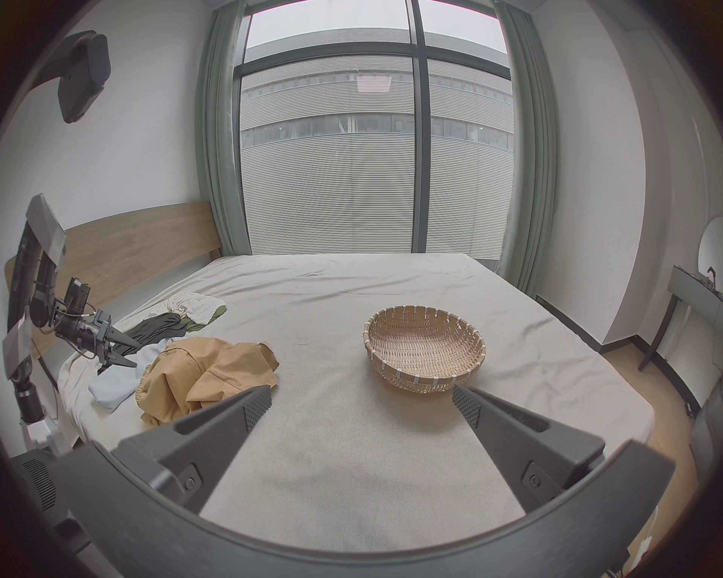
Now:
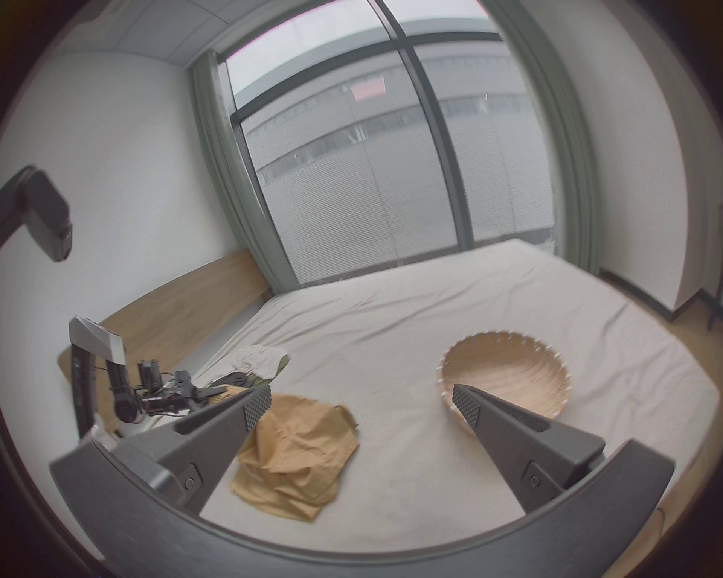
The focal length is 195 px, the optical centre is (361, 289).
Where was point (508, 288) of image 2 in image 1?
[445, 286]
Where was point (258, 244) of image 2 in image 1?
[221, 201]
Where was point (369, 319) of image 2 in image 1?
[312, 288]
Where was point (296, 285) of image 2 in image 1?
[248, 251]
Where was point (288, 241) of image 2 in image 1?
[251, 205]
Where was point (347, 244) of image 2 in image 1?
[308, 223]
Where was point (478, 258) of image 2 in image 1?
[425, 259]
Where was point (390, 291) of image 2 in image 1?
[338, 270]
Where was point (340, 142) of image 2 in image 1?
[329, 127]
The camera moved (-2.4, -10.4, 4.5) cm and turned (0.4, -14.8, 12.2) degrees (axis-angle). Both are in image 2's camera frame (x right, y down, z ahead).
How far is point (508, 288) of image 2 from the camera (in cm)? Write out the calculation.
In image 1: (445, 286)
Lens distortion: too large to triangulate
Depth by eye: about 67.0 cm
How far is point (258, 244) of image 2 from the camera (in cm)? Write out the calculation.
In image 1: (221, 201)
Lens distortion: too large to triangulate
Depth by eye: about 143.4 cm
